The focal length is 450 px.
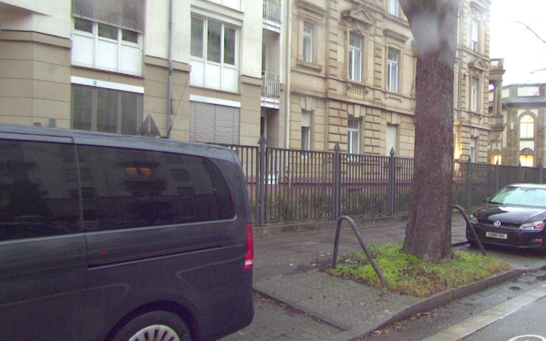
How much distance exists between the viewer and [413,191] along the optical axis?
7212mm

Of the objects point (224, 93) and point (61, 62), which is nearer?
point (61, 62)

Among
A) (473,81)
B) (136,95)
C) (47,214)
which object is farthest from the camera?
(473,81)

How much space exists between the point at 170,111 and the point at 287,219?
644 centimetres

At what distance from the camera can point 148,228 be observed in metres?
3.13

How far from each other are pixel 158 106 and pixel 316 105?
24.2 ft

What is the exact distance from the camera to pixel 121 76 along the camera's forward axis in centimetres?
1424

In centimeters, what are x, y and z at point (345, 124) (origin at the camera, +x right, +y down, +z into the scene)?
(339, -202, 2070)

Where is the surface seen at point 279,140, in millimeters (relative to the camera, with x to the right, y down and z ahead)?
(307, -1183, 18331)

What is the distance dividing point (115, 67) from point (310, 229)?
792 centimetres

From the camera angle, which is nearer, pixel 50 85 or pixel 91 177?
pixel 91 177

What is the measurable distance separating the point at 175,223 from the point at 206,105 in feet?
43.6

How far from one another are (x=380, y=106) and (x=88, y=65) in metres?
13.8

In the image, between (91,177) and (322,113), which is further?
(322,113)

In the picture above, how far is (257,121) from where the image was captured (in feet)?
69.1

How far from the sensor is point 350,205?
41.3 feet

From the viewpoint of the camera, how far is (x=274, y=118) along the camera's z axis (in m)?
18.5

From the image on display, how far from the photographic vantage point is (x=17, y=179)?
271cm

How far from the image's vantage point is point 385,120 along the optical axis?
22893 mm

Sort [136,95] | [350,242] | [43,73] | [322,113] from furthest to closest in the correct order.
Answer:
1. [322,113]
2. [136,95]
3. [43,73]
4. [350,242]

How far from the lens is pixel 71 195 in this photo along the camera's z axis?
2.84m

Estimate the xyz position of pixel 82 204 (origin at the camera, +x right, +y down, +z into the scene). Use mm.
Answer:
(-1191, 206, 2950)

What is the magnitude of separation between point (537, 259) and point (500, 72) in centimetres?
2601
